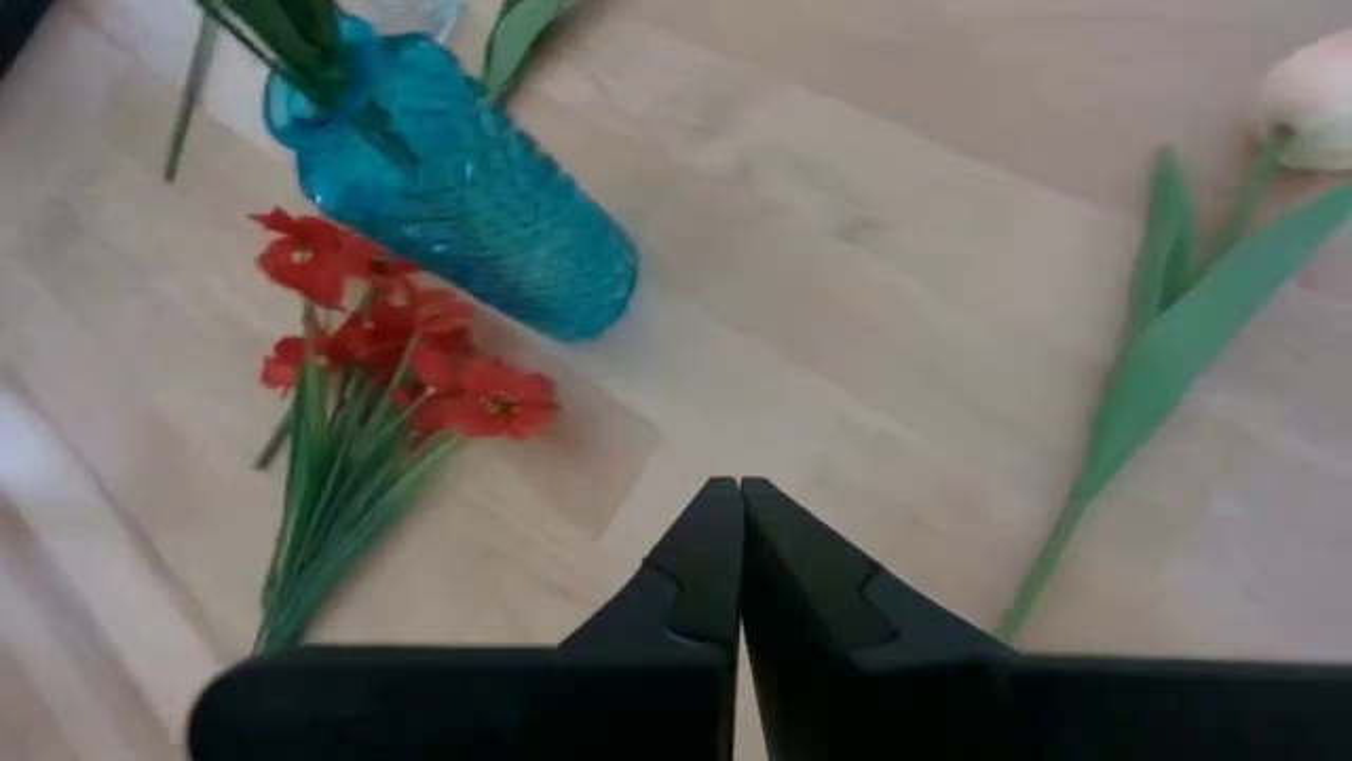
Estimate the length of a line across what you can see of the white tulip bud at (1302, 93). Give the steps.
Real size ~ 3.3 cm
Edges: (1302, 49), (1302, 168)
Size in the image = 168 - 49 = 119 px
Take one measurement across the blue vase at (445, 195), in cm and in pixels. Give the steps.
Real size ~ 4.8 cm
Edges: (391, 249), (516, 128)
Size in the image = sqrt((516 - 391)**2 + (249 - 128)**2) = 174 px
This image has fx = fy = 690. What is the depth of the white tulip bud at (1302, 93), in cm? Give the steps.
Depth = focal length * real size / size in the image = 690 * 3.3 / 119 = 19.1 cm
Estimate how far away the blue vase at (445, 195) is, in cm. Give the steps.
Depth = focal length * real size / size in the image = 690 * 4.8 / 174 = 19.0 cm
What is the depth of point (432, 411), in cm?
27.8
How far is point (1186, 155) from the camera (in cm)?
21.8
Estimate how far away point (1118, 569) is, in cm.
20.0
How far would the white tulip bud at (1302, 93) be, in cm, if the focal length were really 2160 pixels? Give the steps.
Depth = focal length * real size / size in the image = 2160 * 3.3 / 119 = 59.9 cm
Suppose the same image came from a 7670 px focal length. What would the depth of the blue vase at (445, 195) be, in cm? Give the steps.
Depth = focal length * real size / size in the image = 7670 * 4.8 / 174 = 211.6 cm
